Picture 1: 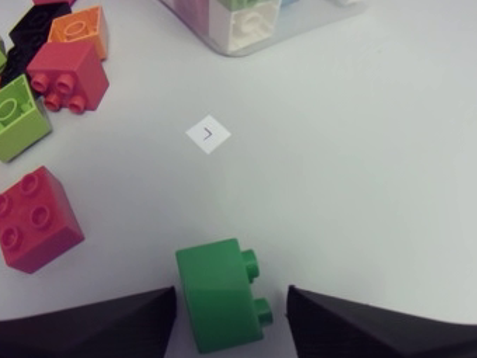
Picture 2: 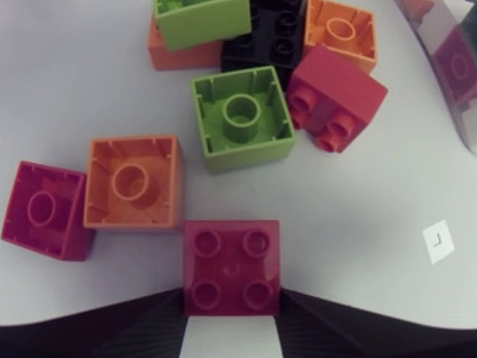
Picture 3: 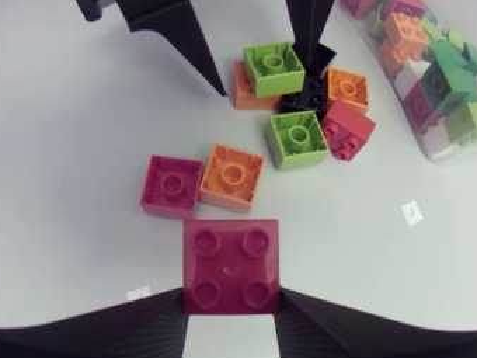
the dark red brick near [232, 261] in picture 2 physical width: 3 centimeters
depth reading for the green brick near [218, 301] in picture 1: 9 centimeters
